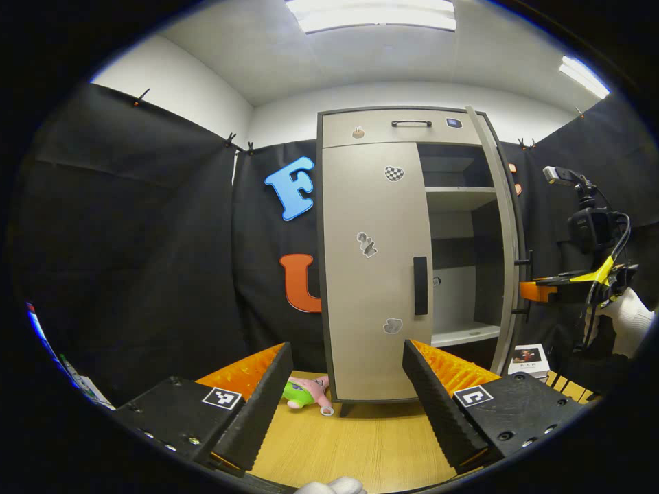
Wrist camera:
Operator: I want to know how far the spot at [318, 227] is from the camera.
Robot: About 19.8 inches from the camera.
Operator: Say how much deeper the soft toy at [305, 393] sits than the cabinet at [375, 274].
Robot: It's 5.2 inches deeper.
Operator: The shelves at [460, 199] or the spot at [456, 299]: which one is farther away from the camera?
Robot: The spot at [456, 299] is farther.
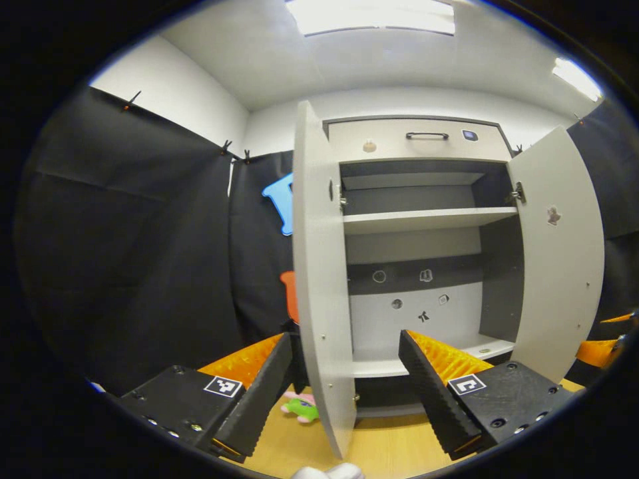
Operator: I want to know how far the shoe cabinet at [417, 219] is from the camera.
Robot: About 17.5 inches from the camera.
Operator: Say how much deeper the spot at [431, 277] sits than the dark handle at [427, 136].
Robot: It's 8.8 inches deeper.
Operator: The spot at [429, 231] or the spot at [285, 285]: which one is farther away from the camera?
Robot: The spot at [285, 285] is farther.
